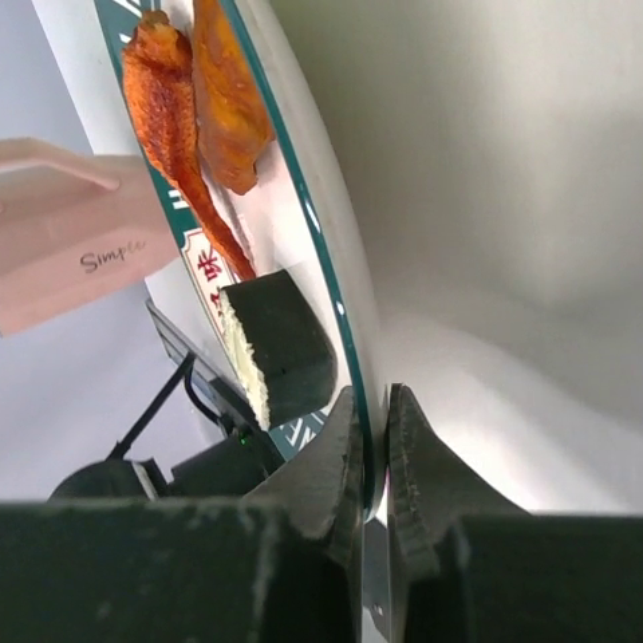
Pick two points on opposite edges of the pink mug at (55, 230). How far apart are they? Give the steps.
Physical span ≈ 9.1 cm
Opposite edges: (17, 139), (86, 302)
Span in pixels = √((86 - 17)² + (302 - 139)²) = 177 px
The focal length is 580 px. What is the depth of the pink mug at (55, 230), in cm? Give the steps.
Distance from the camera = focal length × physical span / span in pixels = 580 × 9.1 / 177 = 29.8 cm
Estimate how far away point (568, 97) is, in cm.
9.6
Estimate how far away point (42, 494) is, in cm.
64.4
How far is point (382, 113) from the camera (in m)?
0.140
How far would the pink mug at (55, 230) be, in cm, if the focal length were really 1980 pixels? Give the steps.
Distance from the camera = focal length × physical span / span in pixels = 1980 × 9.1 / 177 = 101.8 cm
